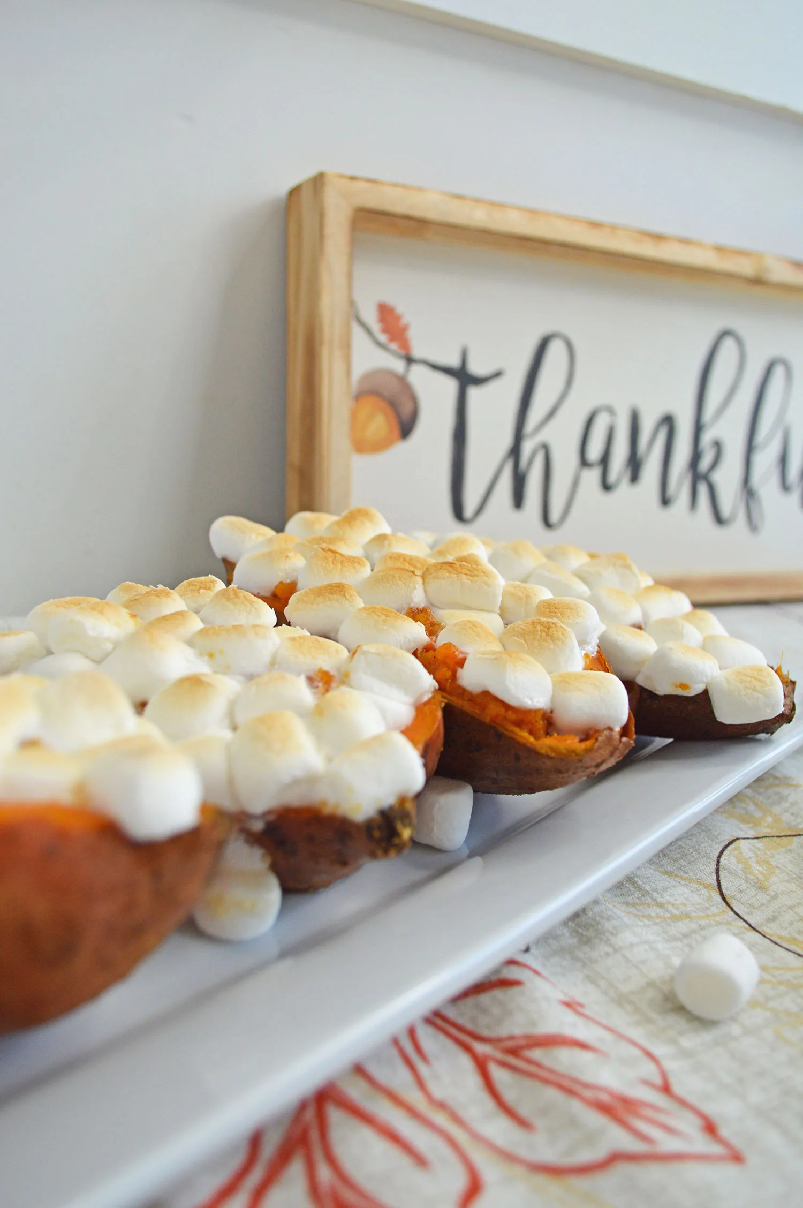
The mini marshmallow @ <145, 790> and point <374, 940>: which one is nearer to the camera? The mini marshmallow @ <145, 790>.
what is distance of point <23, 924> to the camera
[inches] Approximately 5.0 inches.
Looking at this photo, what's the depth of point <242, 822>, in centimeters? Approximately 15.1 centimeters.
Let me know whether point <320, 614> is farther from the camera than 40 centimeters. No.
